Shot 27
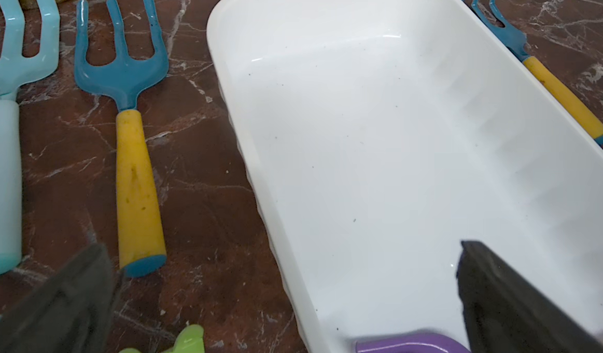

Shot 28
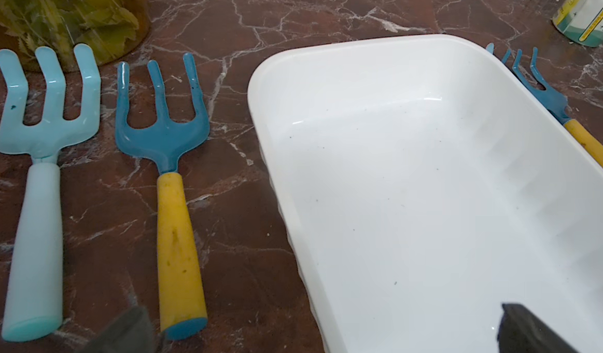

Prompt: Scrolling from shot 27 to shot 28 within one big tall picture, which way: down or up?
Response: Up.

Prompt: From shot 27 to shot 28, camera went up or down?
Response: Up.

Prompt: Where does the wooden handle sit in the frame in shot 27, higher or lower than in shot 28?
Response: Higher.

